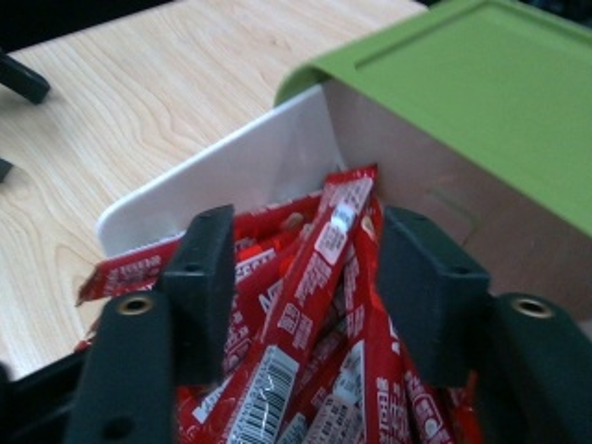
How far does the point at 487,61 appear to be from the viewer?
0.580 feet

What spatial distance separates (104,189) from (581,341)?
28.1cm

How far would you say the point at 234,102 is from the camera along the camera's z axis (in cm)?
34.9

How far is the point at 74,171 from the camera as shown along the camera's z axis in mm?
284

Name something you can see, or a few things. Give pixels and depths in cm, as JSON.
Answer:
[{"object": "red packet", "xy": [339, 230], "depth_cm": 16.4}]

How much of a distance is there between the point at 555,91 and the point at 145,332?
178 mm

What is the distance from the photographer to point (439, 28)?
0.627 feet

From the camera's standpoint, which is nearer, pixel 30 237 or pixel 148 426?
pixel 148 426

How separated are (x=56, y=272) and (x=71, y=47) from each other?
0.882 feet

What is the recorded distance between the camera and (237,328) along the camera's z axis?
0.452ft

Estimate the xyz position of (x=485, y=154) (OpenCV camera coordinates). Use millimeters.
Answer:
(60, -22, 132)

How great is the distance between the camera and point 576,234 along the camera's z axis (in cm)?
11.8

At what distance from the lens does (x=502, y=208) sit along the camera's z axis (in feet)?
0.536

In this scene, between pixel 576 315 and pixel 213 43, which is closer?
pixel 576 315

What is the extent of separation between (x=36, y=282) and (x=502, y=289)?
252 millimetres

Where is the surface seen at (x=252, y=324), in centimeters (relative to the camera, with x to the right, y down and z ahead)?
(-1.6, 3.6, 14.1)

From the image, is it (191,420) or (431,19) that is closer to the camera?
(191,420)

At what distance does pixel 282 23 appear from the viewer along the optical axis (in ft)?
1.456
